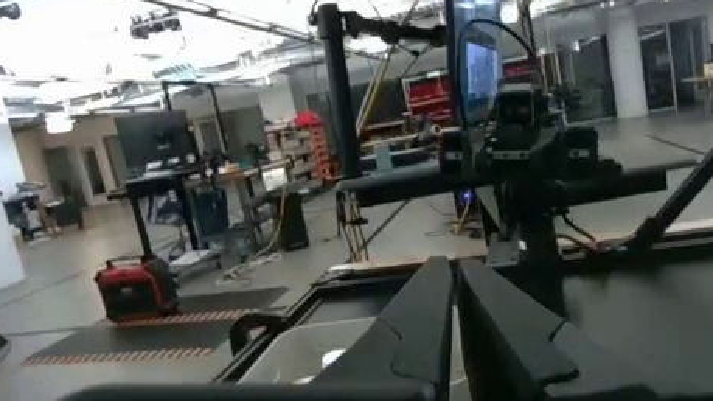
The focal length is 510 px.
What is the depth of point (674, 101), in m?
4.255
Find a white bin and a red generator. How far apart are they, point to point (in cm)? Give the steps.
White bin: pixel (289, 362), depth: about 46.6 cm
Red generator: pixel (137, 288), depth: about 294.1 cm
Difference in the image plane: about 154.7 cm
Depth difference = 294.1 - 46.6 = 247.5 cm
Distance = sqrt(difference in the image plane^2 + depth difference^2) = sqrt(154.7^2 + 247.5^2) = 291.9 cm
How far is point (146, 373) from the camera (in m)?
2.194
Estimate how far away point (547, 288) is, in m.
0.547
